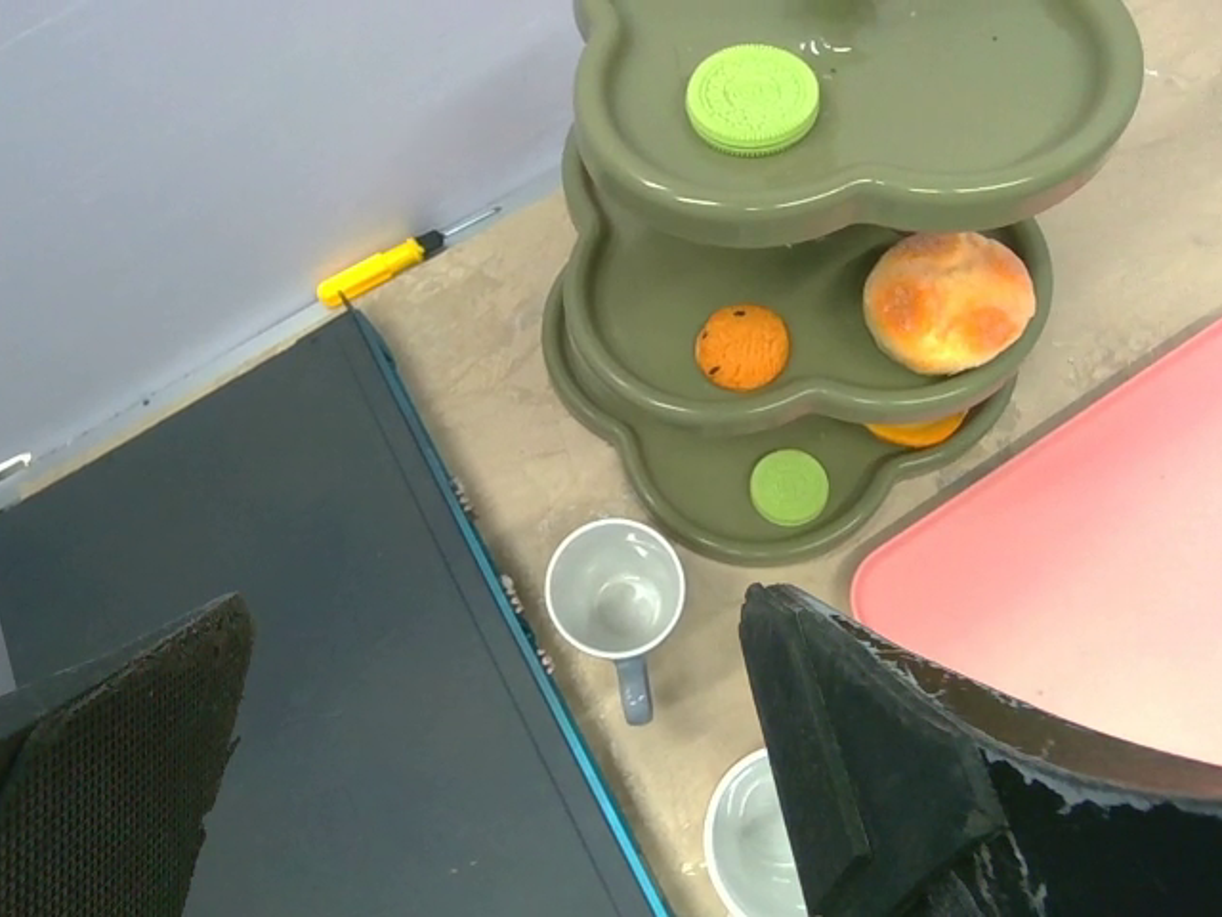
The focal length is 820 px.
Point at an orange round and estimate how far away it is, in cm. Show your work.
Position in the image: (745, 329)
Edges: (695, 347), (789, 347)
Span in the image = 789 - 695 = 94 px
Physical span ~ 4.1 cm
Depth = focal length * physical span / span in the image = 820 * 4.1 / 94 = 35.8 cm
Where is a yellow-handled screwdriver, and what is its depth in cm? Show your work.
Position in the image: (380, 268)
Edges: (321, 299), (486, 210)
Span in the image = sqrt((486 - 321)**2 + (299 - 210)**2) = 187 px
Physical span ~ 13.6 cm
Depth = focal length * physical span / span in the image = 820 * 13.6 / 187 = 59.6 cm
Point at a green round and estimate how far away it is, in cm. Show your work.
Position in the image: (751, 86)
Edges: (686, 100), (818, 100)
Span in the image = 818 - 686 = 132 px
Physical span ~ 4.3 cm
Depth = focal length * physical span / span in the image = 820 * 4.3 / 132 = 26.7 cm
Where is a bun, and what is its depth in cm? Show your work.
Position in the image: (948, 297)
Edges: (863, 303), (1033, 303)
Span in the image = 1033 - 863 = 170 px
Physical span ~ 6.7 cm
Depth = focal length * physical span / span in the image = 820 * 6.7 / 170 = 32.3 cm
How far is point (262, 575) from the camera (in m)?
0.485
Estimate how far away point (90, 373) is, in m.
0.577
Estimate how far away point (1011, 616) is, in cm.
44.5
